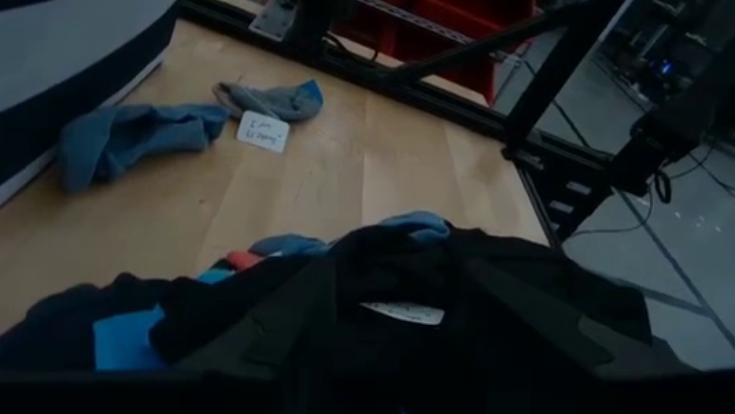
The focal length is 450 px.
(1) Tell me the distance between the spot at pixel (x=332, y=85) and the spot at pixel (x=321, y=133). Use centimeters. A rough figure will do. Just the number.
Solution: 14
(2) Estimate depth: the spot at pixel (x=268, y=222). Use centimeters. A rough figure will do. Just the number.
Solution: 38
(3) Which one is closer to the lens, the spot at pixel (x=653, y=225) or the spot at pixel (x=536, y=322), in this image?
Solution: spot at pixel (x=536, y=322)
(4) What's the camera's distance to the spot at pixel (x=715, y=92) (centimeters)? A rough figure will do. Just the number.
Solution: 65
(5) When you look at this photo, can you tell me which of the two, the spot at pixel (x=43, y=303) or the spot at pixel (x=332, y=85), is positioned farther away from the camera that took it?
Solution: spot at pixel (x=332, y=85)
(6) Find the real distance, not the image one, between the spot at pixel (x=268, y=222) and the spot at pixel (x=536, y=322). Use centimeters. A rough figure will do. Just the number.
Solution: 33
(7) From where this photo was taken, how far away is the spot at pixel (x=321, y=133) (centimeters)? A rough figure will do. Just the number.
Solution: 53
